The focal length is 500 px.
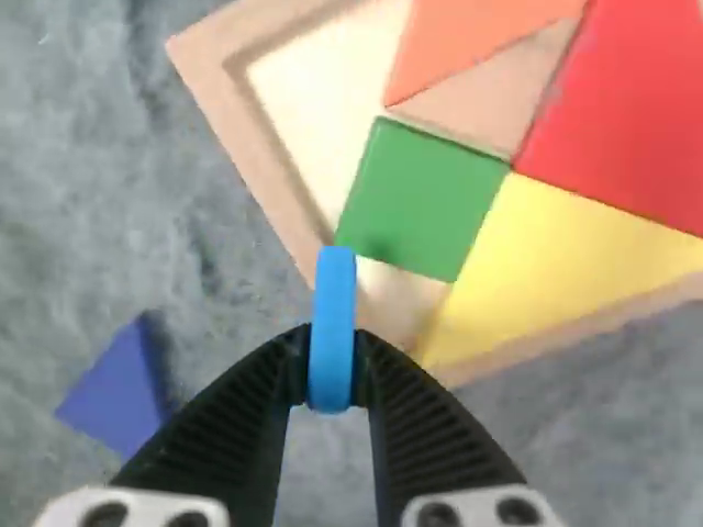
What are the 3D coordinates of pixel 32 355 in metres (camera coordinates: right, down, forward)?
(-0.102, 0.032, 0.163)

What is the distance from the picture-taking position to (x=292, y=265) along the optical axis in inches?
6.04

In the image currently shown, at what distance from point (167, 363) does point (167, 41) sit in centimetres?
10.1

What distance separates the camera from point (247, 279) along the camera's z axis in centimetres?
15.5

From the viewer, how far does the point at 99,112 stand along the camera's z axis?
0.431ft

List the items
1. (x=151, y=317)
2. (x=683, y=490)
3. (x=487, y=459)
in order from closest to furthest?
(x=487, y=459) → (x=151, y=317) → (x=683, y=490)

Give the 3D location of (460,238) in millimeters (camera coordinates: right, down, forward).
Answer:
(33, -5, 142)

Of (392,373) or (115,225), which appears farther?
(115,225)

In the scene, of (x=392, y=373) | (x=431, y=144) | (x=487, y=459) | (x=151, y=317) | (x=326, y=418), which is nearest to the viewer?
(x=487, y=459)

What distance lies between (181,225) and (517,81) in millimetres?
100

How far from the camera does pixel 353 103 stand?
0.430 ft

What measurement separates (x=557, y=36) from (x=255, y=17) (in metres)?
0.07

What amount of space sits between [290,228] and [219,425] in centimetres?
6.2

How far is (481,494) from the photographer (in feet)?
0.25

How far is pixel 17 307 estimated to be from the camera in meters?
0.15

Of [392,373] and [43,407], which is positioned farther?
[43,407]

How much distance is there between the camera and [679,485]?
0.661 ft

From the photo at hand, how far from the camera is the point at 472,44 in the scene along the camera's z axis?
0.408 feet

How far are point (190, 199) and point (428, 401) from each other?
87mm

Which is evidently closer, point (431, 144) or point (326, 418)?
point (431, 144)

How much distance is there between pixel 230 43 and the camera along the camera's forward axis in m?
0.12

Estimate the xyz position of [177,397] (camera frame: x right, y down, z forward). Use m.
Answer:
(-0.058, 0.049, 0.173)

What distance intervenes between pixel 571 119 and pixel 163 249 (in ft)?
0.39
